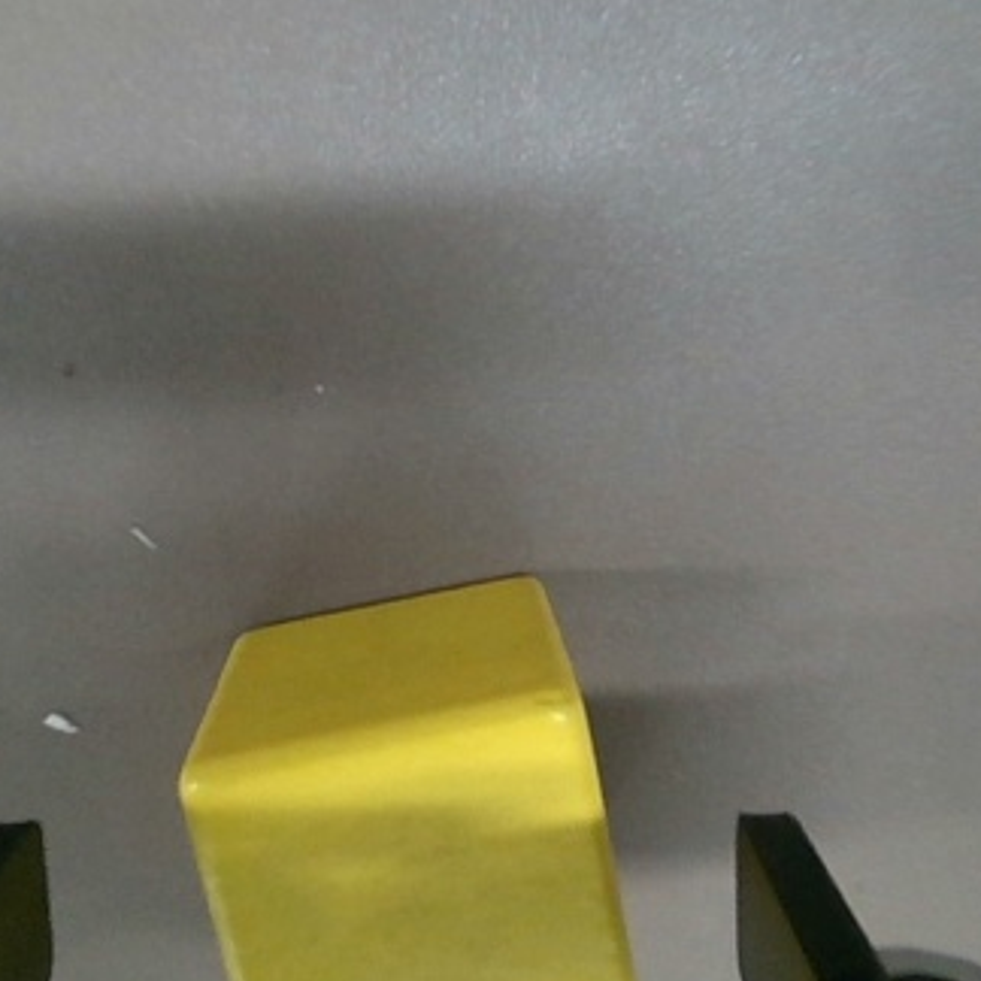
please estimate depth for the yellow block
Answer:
about 5.8in
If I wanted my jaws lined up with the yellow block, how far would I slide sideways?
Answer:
right: 0.1in
